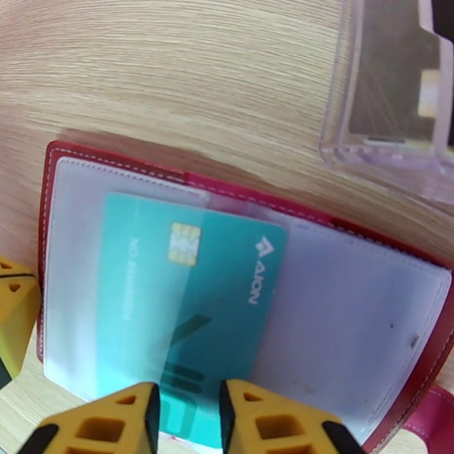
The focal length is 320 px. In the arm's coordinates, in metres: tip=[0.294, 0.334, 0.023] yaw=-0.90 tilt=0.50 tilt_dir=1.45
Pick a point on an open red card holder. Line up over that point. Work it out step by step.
Open red card holder: pixel (62, 162)
Going straight down, the gripper lands at: (198, 385)
Gap right in the picture ≈ -0.052 m
Gap up in the picture ≈ 0.073 m
Picture right, in the arm's axes = (cos(yaw), sin(yaw)) = (cos(-0.90), sin(-0.90)) = (0.622, -0.783)
Picture up, in the arm's axes = (-sin(yaw), cos(yaw)) = (0.783, 0.622)
Move = gap right × picture right + gap up × picture up = -0.052 × (0.622, -0.783) + 0.073 × (0.783, 0.622) = (0.025, 0.086) m
New position = tip + move = (0.294, 0.334) + (0.025, 0.086) = (0.319, 0.420) m
Distance to move = √(0.025² + 0.086²) = 0.090 m
Lined up before moving (within 0.02 m)? 0.090 ≥ 0.02, so no
